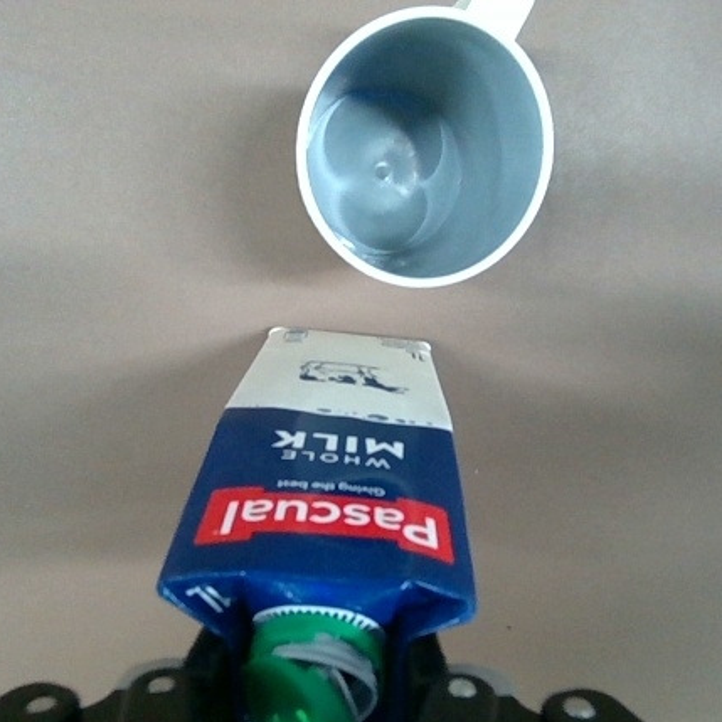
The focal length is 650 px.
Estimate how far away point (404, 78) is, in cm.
25.6
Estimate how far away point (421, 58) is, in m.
0.233
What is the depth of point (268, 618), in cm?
13.4
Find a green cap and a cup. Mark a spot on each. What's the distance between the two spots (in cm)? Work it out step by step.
Green cap: at (303, 719), depth ≈ 12.5 cm
Cup: at (423, 147), depth ≈ 28.6 cm
Difference across the image ≈ 17.9 cm
Depth difference = 28.6 − 12.5 = 16.1 cm
Distance = √(difference across the image² + depth difference²) = √(17.9² + 16.1²) = 24.1 cm
